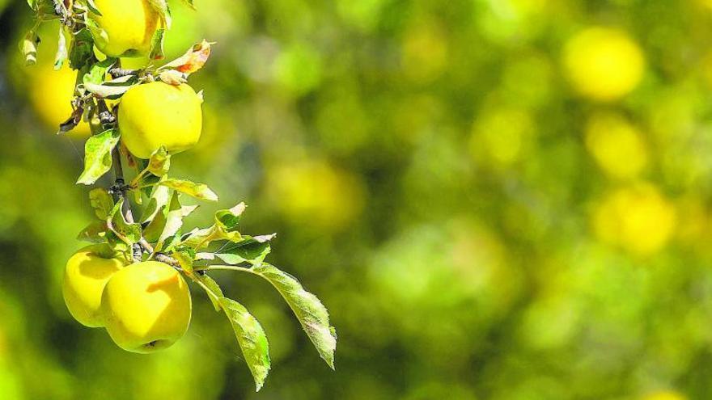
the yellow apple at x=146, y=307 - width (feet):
0.2
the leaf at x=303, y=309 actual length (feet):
0.3
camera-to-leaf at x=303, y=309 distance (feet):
4.7
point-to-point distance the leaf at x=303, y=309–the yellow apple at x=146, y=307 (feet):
0.4
